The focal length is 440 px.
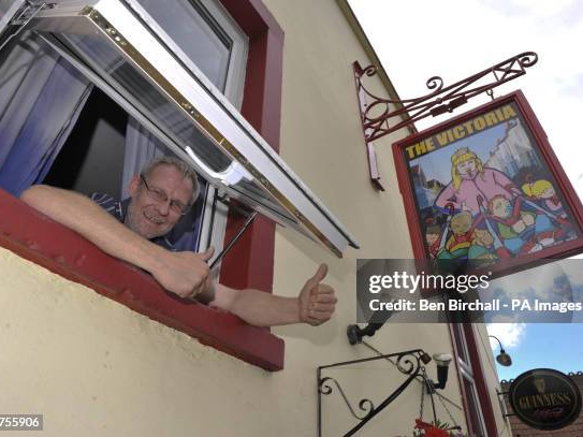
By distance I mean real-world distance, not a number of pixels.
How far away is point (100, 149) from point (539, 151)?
3406 millimetres

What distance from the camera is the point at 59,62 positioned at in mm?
1568

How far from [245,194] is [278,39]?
1964mm

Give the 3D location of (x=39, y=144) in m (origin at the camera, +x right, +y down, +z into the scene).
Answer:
(-0.81, -0.24, 1.42)

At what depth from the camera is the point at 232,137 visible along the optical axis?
1.10m

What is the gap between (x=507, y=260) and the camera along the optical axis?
9.52ft

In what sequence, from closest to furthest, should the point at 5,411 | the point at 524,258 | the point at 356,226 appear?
the point at 5,411
the point at 524,258
the point at 356,226

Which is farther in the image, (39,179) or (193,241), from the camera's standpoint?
(193,241)

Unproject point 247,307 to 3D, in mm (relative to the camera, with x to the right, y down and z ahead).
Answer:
(-160, 325, 1596)

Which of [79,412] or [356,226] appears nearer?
[79,412]

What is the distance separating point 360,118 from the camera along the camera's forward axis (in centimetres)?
456

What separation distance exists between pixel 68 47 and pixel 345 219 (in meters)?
2.35

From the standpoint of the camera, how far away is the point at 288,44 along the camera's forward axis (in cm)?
334

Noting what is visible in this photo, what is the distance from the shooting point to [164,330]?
137 centimetres

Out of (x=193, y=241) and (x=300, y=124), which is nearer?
(x=193, y=241)

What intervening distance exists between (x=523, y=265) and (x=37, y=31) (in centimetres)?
288

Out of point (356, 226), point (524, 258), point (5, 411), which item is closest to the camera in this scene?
point (5, 411)

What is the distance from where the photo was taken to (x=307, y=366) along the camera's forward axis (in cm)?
207

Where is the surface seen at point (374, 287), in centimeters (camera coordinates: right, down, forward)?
(59, 49, 311)

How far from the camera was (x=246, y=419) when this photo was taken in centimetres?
155

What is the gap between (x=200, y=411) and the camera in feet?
4.54

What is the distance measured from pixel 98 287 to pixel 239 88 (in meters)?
1.73

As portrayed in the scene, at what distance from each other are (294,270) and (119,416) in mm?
1310
